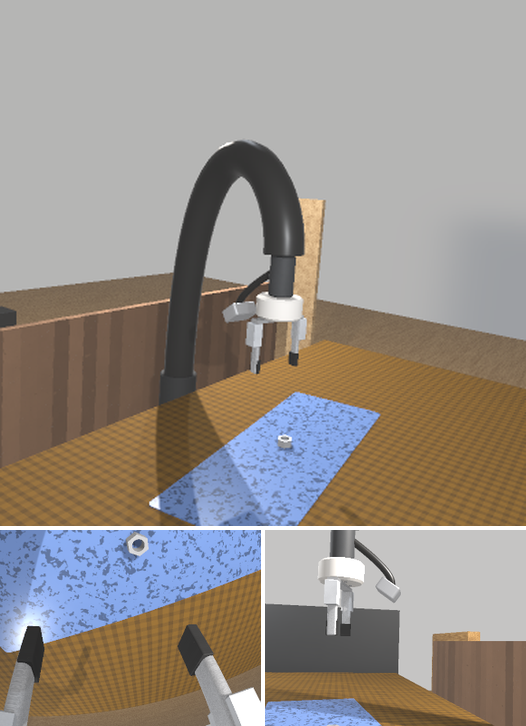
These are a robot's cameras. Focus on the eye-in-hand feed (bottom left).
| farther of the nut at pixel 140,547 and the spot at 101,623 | the spot at 101,623 |
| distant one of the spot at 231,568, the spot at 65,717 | the spot at 65,717 |
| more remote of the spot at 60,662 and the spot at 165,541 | the spot at 60,662 |
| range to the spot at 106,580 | 26 cm |
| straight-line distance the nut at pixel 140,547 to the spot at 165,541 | 4 cm |
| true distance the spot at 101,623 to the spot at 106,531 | 15 cm |
